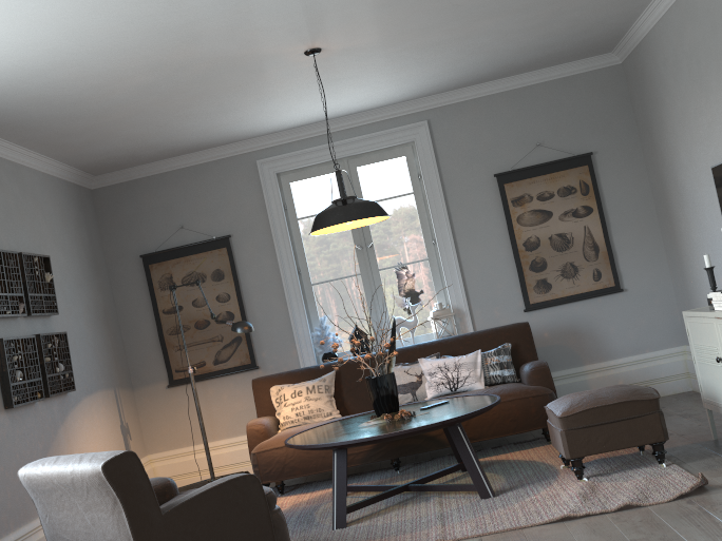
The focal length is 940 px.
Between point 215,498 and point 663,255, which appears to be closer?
point 215,498

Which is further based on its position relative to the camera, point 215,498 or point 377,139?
point 377,139

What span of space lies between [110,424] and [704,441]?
13.7ft

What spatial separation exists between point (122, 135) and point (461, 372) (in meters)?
2.94

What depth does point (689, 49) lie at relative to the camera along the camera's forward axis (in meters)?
6.04

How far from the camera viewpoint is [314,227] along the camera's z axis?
551 cm

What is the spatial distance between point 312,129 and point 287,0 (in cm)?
303

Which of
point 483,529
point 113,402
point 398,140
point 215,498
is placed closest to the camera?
point 215,498

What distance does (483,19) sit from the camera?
19.1 ft

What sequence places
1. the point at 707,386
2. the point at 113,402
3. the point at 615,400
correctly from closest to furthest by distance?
1. the point at 615,400
2. the point at 707,386
3. the point at 113,402

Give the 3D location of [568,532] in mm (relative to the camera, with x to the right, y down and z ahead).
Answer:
(914, 1156, 4156)

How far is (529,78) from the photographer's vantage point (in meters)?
7.64

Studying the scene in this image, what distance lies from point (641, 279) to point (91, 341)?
4.33 meters

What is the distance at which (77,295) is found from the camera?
22.8ft

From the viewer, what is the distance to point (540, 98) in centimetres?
766

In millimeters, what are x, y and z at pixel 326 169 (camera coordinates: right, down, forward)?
(-287, -838, 7778)

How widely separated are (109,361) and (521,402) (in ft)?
10.6

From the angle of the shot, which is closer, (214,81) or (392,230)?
(214,81)

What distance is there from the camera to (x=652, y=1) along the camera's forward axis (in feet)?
20.6

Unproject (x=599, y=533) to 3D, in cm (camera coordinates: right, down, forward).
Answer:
(102, 113, 404)

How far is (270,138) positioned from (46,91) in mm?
2710

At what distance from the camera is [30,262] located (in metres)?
5.99

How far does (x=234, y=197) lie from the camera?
777cm
